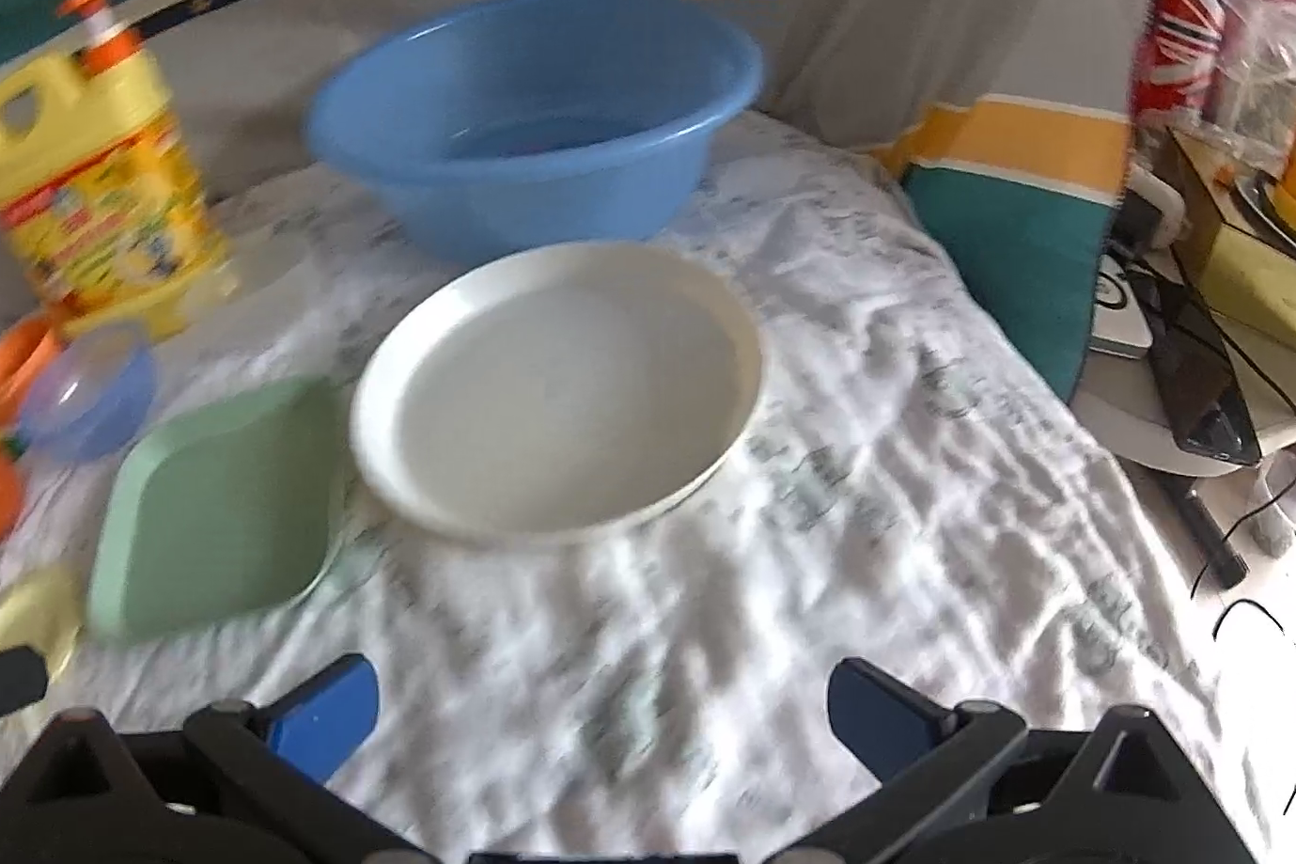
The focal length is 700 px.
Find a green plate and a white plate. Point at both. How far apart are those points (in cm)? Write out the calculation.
Green plate: pixel (217, 503), depth ~ 31.0 cm
White plate: pixel (556, 391), depth ~ 32.2 cm
Difference in the image plane ~ 17.8 cm
Depth difference = 32.2 - 31.0 = 1.2 cm
Straight-line distance = sqrt(difference in the image plane**2 + depth difference**2) = sqrt(17.8**2 + 1.2**2) = 17.8 cm
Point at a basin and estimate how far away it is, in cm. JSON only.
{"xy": [536, 118], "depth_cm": 48.3}
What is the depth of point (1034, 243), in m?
0.361
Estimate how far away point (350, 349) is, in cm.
36.6
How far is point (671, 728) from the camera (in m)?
0.216
